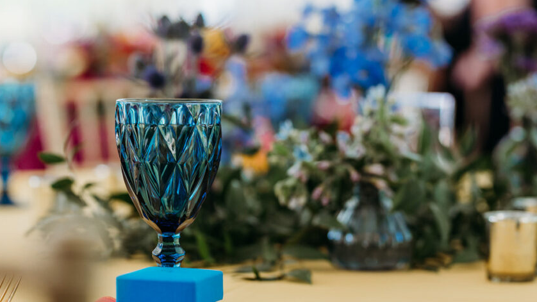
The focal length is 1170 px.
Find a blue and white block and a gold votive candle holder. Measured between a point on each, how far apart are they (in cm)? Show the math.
Blue and white block: at (169, 297), depth ≈ 85.3 cm
Gold votive candle holder: at (512, 245), depth ≈ 106.6 cm
Gap in the image plane ≈ 29.5 cm
Depth gap = 106.6 − 85.3 = 21.3 cm
Straight-line distance = √(gap in the image plane² + depth gap²) = √(29.5² + 21.3²) = 36.4 cm
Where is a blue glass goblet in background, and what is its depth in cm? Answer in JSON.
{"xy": [168, 163], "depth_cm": 92.7}
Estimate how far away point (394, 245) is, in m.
1.119
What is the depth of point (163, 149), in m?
0.924
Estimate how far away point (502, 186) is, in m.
1.287
